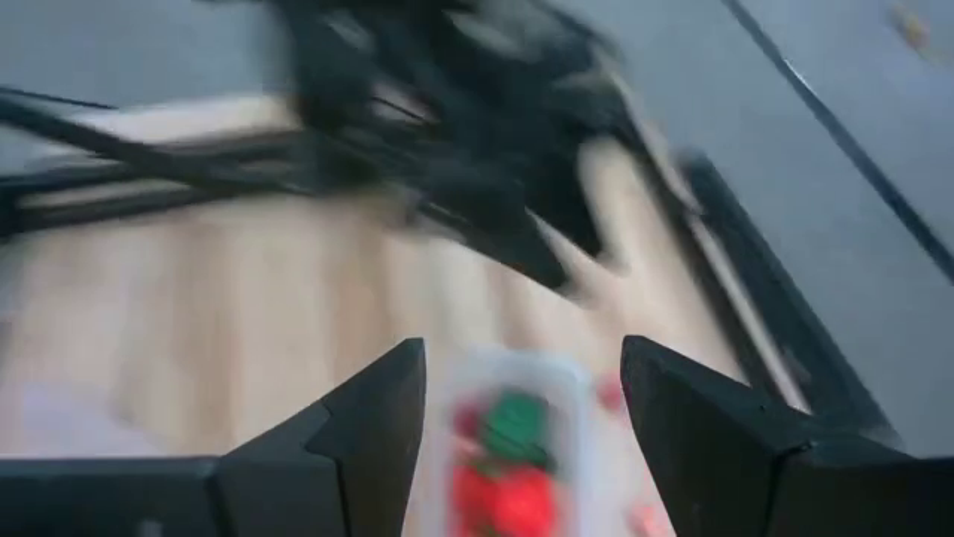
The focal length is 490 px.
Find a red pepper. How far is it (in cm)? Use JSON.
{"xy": [525, 504], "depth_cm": 36.5}
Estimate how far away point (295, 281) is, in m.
0.52
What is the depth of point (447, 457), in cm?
43.4
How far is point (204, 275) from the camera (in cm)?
51.9
